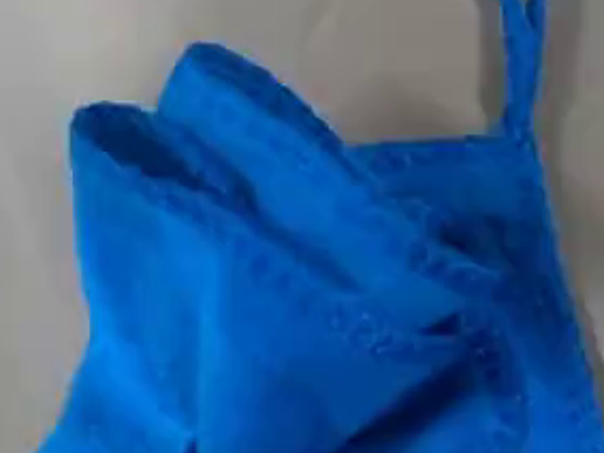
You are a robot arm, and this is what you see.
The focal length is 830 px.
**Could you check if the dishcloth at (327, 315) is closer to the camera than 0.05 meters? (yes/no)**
no

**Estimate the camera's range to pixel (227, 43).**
0.160 meters

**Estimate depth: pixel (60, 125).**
0.174 meters

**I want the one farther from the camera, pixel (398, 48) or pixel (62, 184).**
pixel (62, 184)

